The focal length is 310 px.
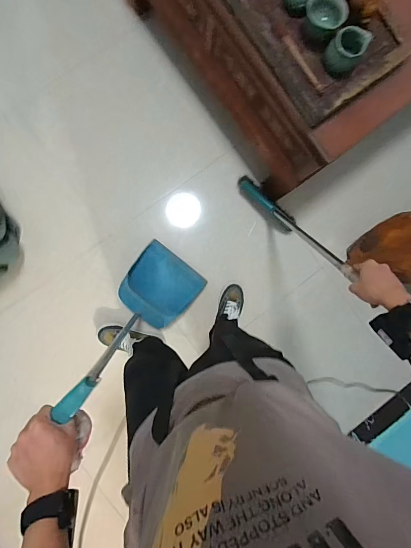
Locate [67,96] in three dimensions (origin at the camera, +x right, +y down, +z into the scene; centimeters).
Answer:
(-50.7, -65.4, 112.0)

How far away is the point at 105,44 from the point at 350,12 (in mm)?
865

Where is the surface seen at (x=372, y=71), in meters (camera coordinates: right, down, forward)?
(0.375, -0.457, 0.680)

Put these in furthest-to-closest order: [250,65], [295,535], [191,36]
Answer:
[191,36] > [250,65] > [295,535]

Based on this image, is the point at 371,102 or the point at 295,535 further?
the point at 371,102

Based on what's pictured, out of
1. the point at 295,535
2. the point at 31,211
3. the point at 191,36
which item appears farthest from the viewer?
the point at 31,211

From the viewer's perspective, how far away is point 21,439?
43.9 centimetres

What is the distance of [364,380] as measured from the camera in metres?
1.12

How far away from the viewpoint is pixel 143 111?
1.13 meters

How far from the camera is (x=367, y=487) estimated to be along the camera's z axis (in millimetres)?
237

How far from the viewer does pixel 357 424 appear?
4.266 ft

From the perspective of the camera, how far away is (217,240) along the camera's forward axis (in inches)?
49.03

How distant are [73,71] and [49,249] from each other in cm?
65.5

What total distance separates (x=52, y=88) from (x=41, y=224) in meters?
0.50

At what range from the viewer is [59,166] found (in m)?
1.16

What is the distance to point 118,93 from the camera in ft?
3.68

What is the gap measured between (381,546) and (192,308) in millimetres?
1067

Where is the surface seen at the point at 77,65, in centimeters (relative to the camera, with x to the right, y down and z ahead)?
(-46.5, -76.3, 110.5)

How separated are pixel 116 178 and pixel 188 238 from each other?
358mm

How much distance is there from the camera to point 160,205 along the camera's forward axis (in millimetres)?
1227

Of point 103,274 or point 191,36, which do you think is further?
point 103,274

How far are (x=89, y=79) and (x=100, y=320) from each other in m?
0.88

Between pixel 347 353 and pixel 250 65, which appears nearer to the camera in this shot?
pixel 250 65
